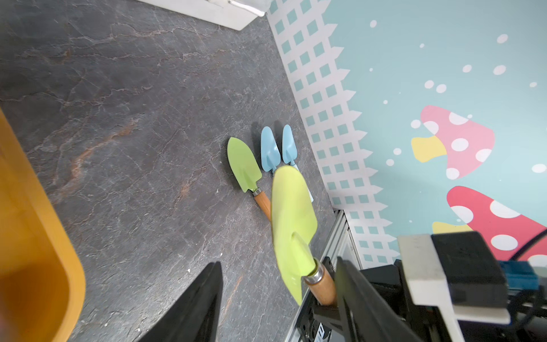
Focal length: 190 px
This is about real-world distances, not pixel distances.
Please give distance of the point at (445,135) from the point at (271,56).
Roughly 50.2 cm

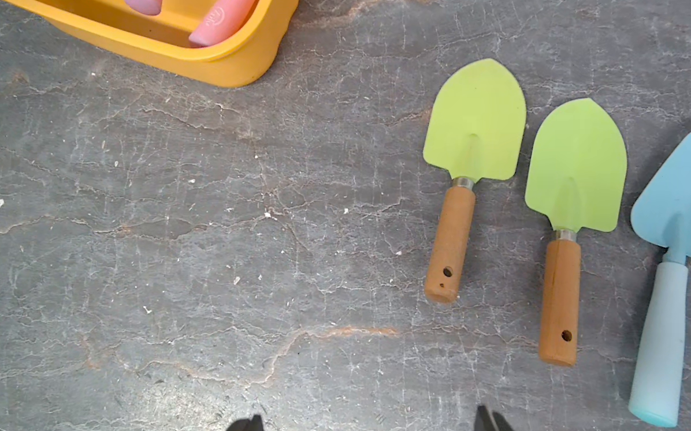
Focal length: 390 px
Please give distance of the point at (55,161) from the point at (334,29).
Roughly 26.9 cm

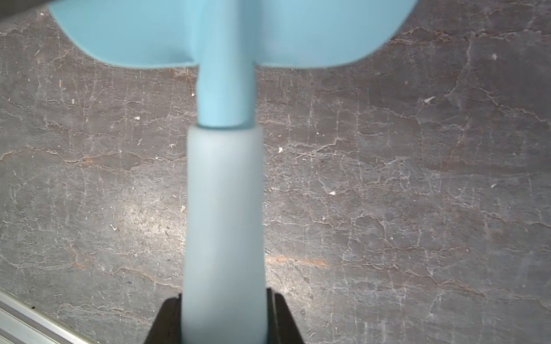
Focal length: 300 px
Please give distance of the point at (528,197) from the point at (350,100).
Roughly 13.8 cm

